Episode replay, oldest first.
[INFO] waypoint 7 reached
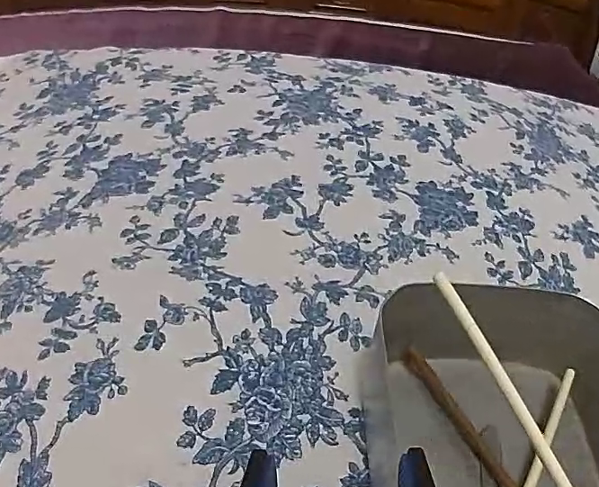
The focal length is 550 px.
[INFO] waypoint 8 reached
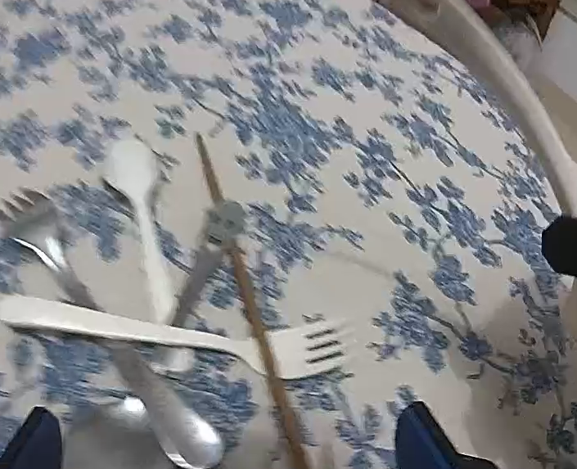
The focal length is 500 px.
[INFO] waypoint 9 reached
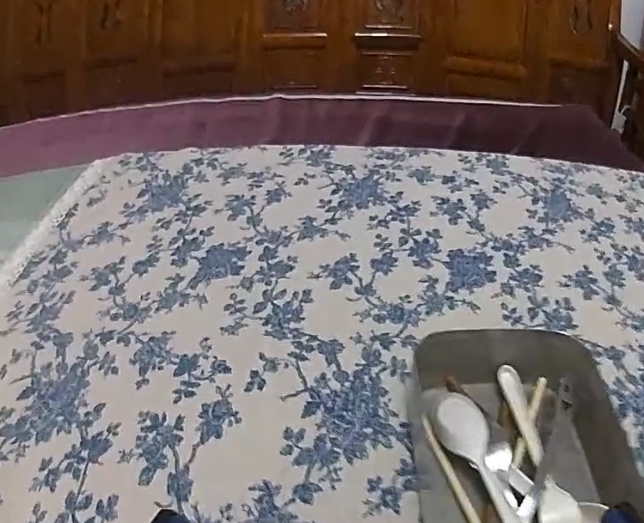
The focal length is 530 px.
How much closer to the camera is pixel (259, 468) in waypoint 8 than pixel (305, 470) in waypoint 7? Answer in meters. 0.050 meters
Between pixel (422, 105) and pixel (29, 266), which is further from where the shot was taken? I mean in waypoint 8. pixel (422, 105)
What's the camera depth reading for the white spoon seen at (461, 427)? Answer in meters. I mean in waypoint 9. 0.301 meters
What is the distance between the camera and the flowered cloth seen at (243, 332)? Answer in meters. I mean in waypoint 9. 0.412 meters
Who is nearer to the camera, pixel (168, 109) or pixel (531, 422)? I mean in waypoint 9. pixel (531, 422)
